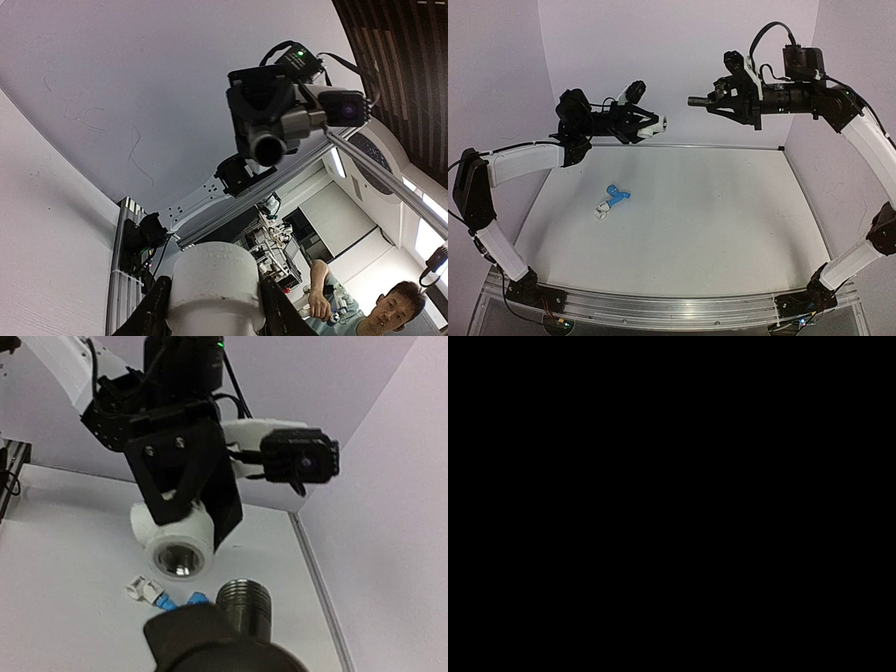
Along the camera's viewing axis, the grey faucet at (247, 603) is 4.4 inches out.
Measured point to point, the grey faucet at (247, 603) and the white fitting at (151, 539) are 3.4 inches apart.
The range from the camera to the white fitting at (151, 539) is 7.2 inches.
Looking at the spot at pixel (365, 370) and the spot at pixel (177, 414), the camera sits closer to the spot at pixel (177, 414).
The distance between the lens and the spot at pixel (286, 647) is 26.0 inches.
The spot at pixel (363, 468) has a depth from the camera of 32.0 inches.
The camera sees the spot at pixel (104, 637) at a depth of 21.0 inches.
